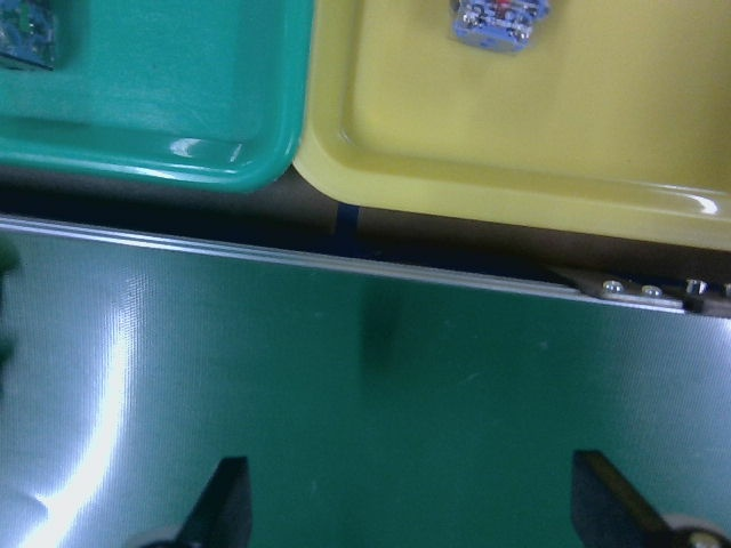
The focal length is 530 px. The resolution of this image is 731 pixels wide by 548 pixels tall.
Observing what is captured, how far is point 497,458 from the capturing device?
0.20 metres

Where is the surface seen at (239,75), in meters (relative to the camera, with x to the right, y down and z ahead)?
(-0.056, -0.087, 0.233)

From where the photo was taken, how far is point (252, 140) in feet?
0.77

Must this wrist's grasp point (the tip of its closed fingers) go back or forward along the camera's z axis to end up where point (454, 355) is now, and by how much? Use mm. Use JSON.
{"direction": "forward", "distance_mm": 32}

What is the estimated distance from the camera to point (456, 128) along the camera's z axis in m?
0.24

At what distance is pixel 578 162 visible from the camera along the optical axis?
24.6 centimetres

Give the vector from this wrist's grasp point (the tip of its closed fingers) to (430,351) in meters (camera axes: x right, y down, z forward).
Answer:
(0.011, -0.030, 0.032)

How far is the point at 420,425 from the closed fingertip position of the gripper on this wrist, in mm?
39

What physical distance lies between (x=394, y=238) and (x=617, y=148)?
110 millimetres

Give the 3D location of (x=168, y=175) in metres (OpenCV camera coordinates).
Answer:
(-0.081, -0.040, 0.216)

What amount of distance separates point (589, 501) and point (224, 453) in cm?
12.9

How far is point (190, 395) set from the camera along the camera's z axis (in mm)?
196

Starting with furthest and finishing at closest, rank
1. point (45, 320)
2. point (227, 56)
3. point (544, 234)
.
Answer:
1. point (544, 234)
2. point (227, 56)
3. point (45, 320)

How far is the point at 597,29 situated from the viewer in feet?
0.77

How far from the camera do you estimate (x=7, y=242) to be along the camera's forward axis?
0.604ft

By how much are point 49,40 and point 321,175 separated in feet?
0.43

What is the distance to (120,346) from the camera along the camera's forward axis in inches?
7.54

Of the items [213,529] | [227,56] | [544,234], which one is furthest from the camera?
[544,234]

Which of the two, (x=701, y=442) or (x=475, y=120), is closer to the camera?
(x=701, y=442)

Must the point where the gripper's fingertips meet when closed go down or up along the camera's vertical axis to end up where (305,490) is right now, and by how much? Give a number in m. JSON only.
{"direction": "down", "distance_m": 0.025}

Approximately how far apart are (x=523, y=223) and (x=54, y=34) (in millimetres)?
218

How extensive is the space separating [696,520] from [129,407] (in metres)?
0.22

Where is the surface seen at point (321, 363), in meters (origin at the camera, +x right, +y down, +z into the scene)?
(-0.017, 0.033, 0.193)

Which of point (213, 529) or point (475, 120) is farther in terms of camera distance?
point (475, 120)

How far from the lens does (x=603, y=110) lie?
24.1cm

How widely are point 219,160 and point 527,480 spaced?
0.18 metres
